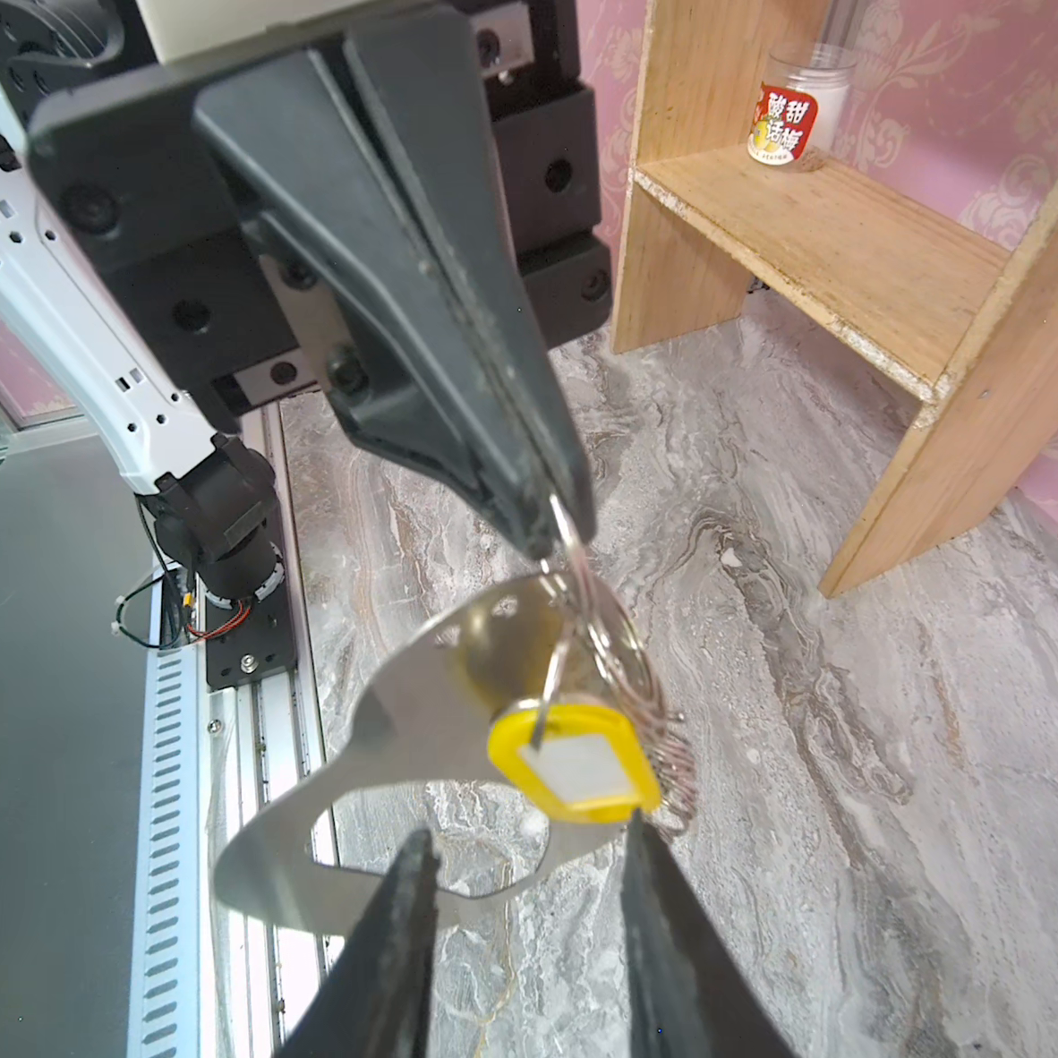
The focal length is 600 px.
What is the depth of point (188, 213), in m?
0.10
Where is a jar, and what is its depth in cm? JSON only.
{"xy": [806, 78], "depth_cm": 56.2}
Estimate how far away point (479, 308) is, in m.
0.08
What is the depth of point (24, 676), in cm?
49.9
